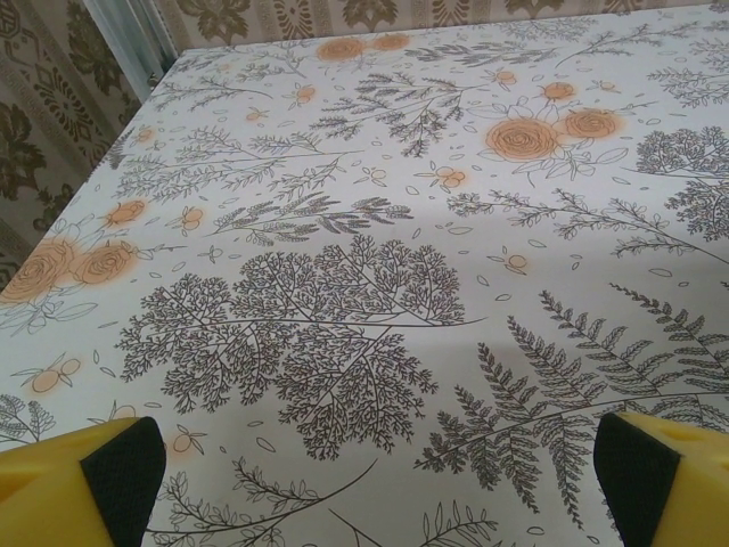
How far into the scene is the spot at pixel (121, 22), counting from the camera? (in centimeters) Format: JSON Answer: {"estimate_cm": 38.8}
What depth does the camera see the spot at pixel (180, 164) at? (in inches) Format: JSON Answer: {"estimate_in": 11.2}
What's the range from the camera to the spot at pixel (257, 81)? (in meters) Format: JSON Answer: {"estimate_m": 0.341}
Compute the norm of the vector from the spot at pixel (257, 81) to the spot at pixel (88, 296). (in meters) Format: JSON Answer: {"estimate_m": 0.207}
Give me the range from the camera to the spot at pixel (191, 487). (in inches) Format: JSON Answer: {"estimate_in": 6.2}
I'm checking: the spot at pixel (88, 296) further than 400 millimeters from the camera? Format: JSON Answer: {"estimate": false}
